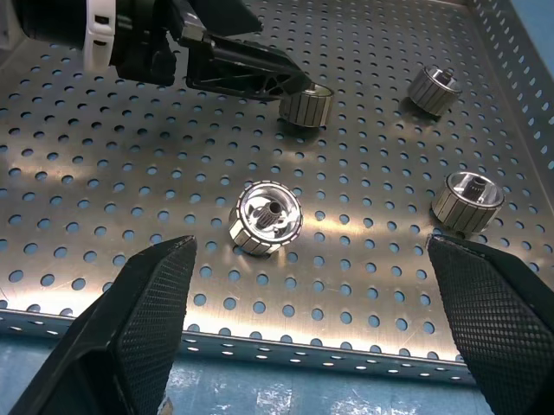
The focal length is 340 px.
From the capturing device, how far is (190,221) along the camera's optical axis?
0.668 ft

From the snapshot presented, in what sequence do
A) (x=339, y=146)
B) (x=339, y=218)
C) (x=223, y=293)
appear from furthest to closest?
(x=339, y=146) > (x=339, y=218) > (x=223, y=293)

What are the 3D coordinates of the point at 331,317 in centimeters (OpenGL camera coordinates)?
(3.1, -5.9, -18.2)

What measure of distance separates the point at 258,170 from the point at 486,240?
16.2 centimetres

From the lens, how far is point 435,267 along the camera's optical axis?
9.9 centimetres

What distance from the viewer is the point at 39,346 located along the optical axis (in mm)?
152

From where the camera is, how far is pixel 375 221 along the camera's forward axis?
22.6cm

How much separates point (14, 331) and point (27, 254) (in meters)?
0.042

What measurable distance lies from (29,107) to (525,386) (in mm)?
292

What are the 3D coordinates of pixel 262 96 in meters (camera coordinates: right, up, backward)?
(-0.006, 0.063, -0.197)

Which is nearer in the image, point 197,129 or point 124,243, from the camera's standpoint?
point 124,243

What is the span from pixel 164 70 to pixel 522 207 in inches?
10.20

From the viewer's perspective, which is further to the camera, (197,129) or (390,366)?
(197,129)

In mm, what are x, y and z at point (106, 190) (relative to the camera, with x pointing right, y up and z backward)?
(-101, 10, -206)

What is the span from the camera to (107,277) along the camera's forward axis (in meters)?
0.176

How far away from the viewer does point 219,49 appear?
0.535 feet

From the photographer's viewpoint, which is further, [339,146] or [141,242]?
[339,146]

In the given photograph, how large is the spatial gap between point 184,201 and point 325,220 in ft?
0.290

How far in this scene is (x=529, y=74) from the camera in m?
0.304

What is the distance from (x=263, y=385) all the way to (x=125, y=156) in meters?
0.161

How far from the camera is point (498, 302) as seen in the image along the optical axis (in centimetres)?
7.2

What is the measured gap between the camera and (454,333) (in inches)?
3.49

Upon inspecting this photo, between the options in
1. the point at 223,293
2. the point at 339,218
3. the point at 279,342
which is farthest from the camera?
the point at 339,218
